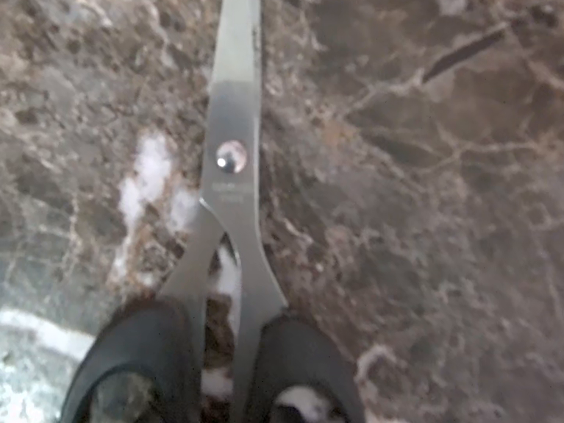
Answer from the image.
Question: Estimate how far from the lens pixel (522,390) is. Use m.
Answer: The depth is 0.110 meters.

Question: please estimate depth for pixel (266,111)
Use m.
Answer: It's roughly 0.092 meters from the lens.

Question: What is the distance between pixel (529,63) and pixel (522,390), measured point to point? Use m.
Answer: About 0.059 meters apart.

